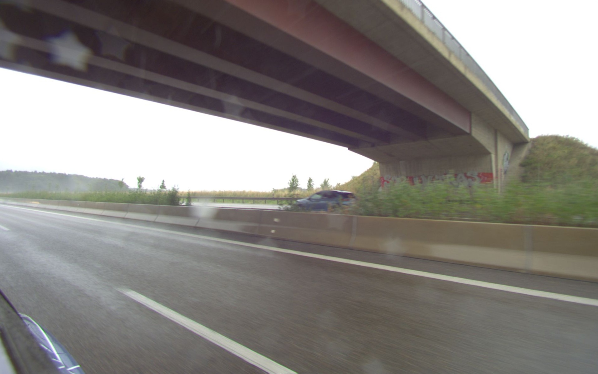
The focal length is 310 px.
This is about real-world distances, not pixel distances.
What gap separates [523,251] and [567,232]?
27.7 inches

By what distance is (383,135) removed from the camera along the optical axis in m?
24.7

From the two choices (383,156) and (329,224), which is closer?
(329,224)

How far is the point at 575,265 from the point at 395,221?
3.09 meters

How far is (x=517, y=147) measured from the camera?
102ft

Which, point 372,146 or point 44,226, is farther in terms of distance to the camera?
point 372,146

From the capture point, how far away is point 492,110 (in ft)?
70.4

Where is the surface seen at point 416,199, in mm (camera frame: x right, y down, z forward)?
(3011, 334, 7649)

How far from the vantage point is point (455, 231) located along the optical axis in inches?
246

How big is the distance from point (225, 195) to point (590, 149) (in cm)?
4107

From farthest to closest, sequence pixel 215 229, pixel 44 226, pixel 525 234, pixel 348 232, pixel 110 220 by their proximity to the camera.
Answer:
pixel 110 220 > pixel 44 226 > pixel 215 229 > pixel 348 232 > pixel 525 234

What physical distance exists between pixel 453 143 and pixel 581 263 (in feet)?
66.3

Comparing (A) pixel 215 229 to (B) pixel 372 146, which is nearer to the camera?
(A) pixel 215 229

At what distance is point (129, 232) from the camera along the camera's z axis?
11.7m

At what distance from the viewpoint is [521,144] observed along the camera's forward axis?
31.4m

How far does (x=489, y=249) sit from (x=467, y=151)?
22.0 meters

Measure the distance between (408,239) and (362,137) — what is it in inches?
671

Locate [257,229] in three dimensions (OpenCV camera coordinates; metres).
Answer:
(-1.17, 1.35, 9.95)

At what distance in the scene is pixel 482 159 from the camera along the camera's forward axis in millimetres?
25786

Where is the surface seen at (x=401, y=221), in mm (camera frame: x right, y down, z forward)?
(2409, 787, 7012)

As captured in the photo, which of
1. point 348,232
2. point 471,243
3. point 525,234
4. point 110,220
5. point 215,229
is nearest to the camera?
point 525,234

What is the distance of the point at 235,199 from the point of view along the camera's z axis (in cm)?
3909

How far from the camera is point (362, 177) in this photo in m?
39.1
